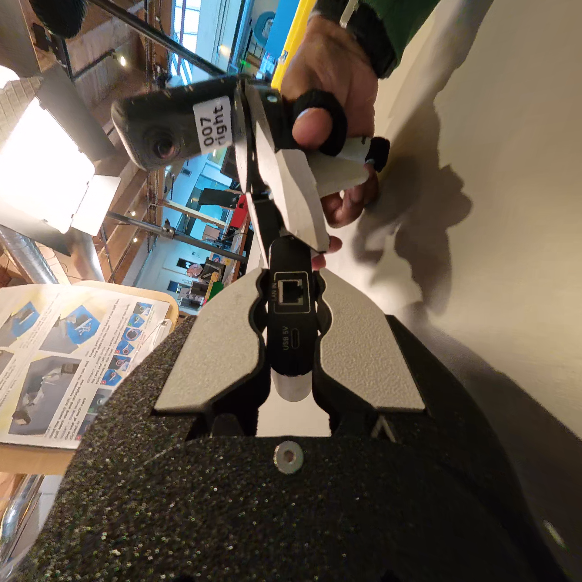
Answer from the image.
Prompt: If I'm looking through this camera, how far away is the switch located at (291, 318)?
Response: around 0.108m

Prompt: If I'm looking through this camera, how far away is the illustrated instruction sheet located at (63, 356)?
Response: around 0.456m

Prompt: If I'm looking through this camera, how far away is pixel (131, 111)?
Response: around 0.157m

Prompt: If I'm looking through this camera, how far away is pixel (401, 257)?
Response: around 0.179m

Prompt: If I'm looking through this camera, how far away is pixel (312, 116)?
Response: around 0.132m

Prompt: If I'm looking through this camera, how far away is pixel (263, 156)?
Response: around 0.151m

